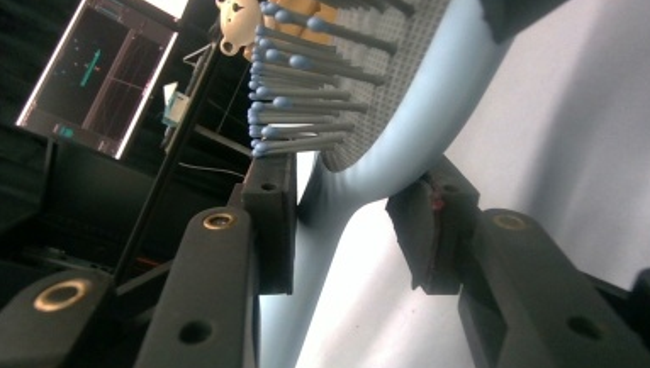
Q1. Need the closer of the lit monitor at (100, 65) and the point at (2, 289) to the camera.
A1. the point at (2, 289)

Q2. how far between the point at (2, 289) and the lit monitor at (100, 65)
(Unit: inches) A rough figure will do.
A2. 34 inches

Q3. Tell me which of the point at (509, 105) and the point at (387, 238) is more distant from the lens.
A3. the point at (387, 238)

